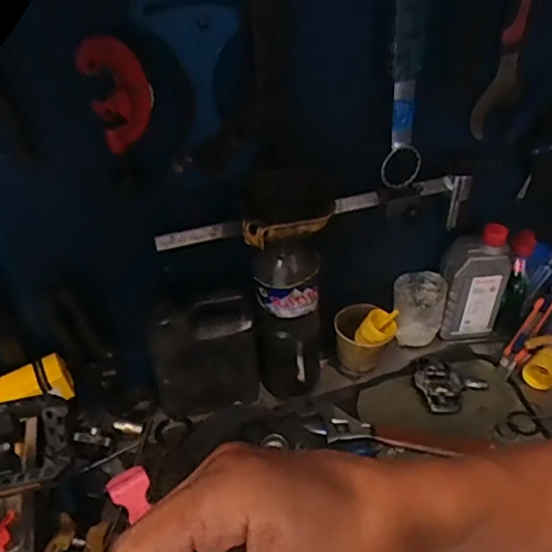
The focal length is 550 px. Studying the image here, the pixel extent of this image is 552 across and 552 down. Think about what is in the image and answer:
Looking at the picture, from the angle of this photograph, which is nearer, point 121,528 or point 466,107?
point 121,528

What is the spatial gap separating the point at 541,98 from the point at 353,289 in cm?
33.9

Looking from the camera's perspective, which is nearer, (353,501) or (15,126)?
(353,501)

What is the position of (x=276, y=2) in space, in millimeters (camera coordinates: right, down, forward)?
(1, -286, 576)

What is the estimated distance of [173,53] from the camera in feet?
1.651

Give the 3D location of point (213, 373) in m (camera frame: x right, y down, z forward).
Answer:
(-0.078, 0.122, 0.692)

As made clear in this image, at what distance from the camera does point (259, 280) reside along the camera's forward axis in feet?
2.058

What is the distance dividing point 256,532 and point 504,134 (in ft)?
2.248

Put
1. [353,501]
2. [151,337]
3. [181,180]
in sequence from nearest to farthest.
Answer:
[353,501], [181,180], [151,337]

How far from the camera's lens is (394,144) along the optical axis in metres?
0.631

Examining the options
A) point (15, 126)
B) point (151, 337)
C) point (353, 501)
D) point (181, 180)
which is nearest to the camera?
point (353, 501)

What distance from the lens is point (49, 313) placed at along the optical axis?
2.021 feet

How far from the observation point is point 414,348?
0.818 m

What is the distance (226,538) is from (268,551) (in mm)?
16

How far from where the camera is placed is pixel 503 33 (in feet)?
1.988

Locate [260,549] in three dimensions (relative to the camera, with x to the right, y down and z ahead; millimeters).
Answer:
(-5, 96, 194)

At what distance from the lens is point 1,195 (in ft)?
1.725

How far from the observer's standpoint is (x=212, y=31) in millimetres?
508

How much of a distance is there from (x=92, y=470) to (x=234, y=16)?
530 millimetres

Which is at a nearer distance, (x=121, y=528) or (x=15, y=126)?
(x=15, y=126)

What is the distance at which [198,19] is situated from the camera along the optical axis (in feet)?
1.628

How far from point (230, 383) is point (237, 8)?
0.440 metres

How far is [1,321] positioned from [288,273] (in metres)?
0.323
